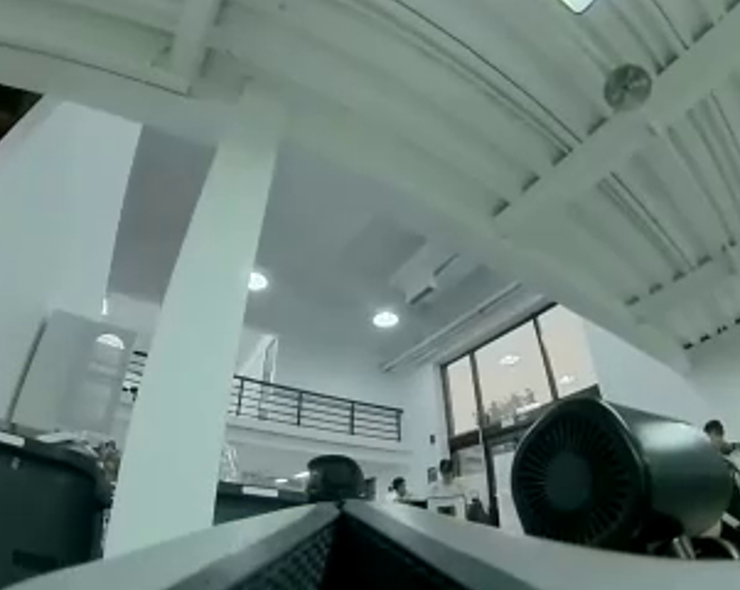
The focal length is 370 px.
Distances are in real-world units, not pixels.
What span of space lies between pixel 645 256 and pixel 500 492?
4949 mm

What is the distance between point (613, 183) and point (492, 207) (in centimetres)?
76.9

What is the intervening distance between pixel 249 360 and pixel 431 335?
12.431 feet

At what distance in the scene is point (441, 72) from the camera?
1604 mm

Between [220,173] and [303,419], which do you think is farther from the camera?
[303,419]

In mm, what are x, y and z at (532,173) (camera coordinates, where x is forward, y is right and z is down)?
(2100, 961, -721)

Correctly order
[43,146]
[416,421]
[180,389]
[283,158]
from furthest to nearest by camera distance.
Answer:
1. [416,421]
2. [283,158]
3. [43,146]
4. [180,389]

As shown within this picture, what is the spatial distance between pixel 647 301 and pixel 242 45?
12.068 feet

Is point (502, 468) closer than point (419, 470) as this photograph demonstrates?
Yes

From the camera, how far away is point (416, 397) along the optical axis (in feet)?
26.297

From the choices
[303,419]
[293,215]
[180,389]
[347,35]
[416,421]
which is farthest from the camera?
[416,421]

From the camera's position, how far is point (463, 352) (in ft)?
25.792

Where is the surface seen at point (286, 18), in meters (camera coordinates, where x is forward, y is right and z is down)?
(1.363, -0.323, -1.184)

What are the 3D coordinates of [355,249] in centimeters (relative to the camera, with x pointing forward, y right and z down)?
(637.6, -24.7, -78.9)

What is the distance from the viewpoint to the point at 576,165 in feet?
6.212

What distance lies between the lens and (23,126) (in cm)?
108.6

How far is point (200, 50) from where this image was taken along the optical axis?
131.0 centimetres

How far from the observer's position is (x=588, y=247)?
2557 mm

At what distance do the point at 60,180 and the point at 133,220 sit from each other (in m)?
4.843

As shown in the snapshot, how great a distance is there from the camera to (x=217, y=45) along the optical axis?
1423 mm

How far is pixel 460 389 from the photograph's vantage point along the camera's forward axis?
754.1 cm

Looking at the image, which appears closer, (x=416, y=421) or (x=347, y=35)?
(x=347, y=35)

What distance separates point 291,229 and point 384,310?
2.661 meters
